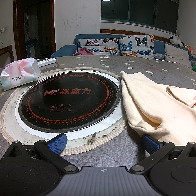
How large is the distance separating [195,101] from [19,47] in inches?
100.59

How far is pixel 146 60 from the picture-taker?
509 mm

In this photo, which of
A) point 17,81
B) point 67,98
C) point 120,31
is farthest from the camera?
point 120,31

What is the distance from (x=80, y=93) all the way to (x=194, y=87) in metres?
0.38

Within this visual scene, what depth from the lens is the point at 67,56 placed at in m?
0.53

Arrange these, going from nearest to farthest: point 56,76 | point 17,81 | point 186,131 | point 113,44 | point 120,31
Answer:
point 186,131, point 17,81, point 56,76, point 113,44, point 120,31

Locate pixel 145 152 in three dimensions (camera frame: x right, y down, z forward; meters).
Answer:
(0.061, 0.070, 0.129)

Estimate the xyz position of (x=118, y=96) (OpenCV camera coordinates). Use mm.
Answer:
(43, -3, 242)

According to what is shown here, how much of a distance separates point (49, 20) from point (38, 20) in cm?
167.3

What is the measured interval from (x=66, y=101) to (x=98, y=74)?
146mm

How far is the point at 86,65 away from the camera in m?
0.40

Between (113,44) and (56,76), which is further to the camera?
(113,44)

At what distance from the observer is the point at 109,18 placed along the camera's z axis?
2.13 meters

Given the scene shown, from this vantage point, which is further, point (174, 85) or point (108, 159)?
point (174, 85)

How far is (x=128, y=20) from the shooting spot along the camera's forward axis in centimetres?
217.1

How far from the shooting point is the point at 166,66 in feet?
1.48

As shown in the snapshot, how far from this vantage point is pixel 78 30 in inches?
66.38

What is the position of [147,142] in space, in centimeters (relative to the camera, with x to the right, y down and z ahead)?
(5.5, 5.0, 11.4)

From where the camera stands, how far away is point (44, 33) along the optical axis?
9.231ft

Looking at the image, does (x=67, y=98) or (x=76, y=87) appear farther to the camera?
(x=76, y=87)

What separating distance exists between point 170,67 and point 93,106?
443mm

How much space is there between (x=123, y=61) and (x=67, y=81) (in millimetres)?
264

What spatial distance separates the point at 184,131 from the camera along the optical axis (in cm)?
12.3
